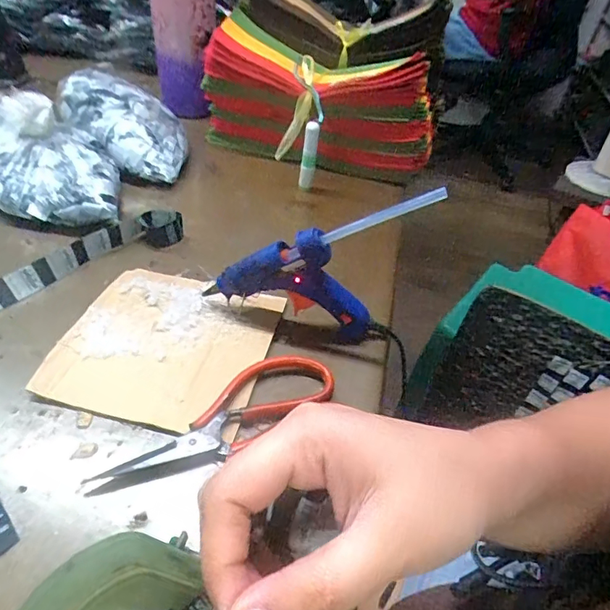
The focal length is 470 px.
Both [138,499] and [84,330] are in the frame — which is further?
[84,330]

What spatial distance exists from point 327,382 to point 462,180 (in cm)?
179.8

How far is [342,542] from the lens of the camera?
14.5 cm

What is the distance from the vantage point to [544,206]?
183.2cm

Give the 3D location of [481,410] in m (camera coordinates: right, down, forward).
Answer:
(0.300, 0.179, 0.795)

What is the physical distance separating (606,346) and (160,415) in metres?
0.585

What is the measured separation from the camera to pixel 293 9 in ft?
2.042

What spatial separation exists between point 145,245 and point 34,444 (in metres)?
0.231

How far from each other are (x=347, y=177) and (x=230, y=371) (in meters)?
0.370

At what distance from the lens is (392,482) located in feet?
0.503

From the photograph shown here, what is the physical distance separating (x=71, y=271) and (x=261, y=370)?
216 millimetres

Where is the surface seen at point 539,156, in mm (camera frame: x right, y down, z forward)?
(1066, -677, 2126)

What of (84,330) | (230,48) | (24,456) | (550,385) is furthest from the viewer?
(550,385)

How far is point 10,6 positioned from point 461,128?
4.617 ft

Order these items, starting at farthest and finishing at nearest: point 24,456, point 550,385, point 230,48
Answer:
point 550,385, point 230,48, point 24,456

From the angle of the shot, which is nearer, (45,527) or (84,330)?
(45,527)

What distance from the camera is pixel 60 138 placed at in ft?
1.684

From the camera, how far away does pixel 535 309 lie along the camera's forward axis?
667mm

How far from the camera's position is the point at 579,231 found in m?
1.473

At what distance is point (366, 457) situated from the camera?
155 mm

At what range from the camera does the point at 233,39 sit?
1.905ft

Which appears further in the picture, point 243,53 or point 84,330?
point 243,53

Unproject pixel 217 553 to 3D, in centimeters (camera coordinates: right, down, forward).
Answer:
(-2.7, 7.7, 14.4)
